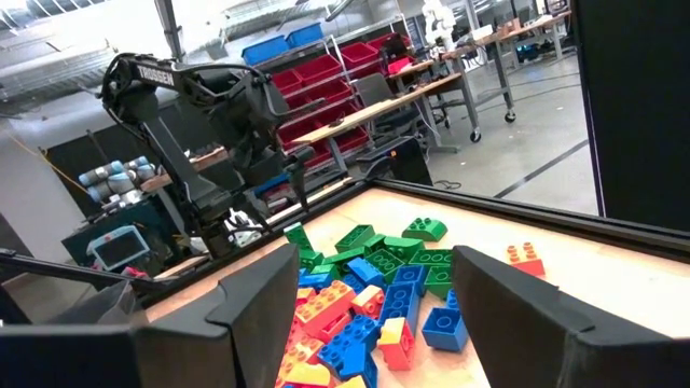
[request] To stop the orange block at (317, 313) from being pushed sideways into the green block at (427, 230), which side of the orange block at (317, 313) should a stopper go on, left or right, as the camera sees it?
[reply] right
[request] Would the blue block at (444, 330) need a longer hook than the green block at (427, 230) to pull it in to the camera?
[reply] no
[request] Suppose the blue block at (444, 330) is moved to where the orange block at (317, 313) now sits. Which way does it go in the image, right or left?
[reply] left
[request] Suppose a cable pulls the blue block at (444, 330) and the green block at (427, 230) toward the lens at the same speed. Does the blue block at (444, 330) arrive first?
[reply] yes
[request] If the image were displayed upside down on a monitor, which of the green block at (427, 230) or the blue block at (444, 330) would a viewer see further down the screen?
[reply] the green block
